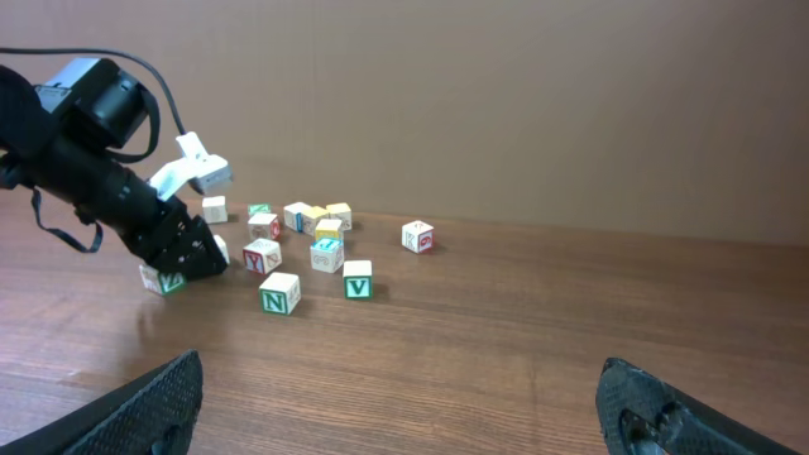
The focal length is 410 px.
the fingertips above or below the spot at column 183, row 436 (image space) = above
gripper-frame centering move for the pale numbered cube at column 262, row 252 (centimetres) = left 16, down 15
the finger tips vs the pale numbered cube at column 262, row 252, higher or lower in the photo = lower
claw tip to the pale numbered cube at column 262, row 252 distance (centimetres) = 41
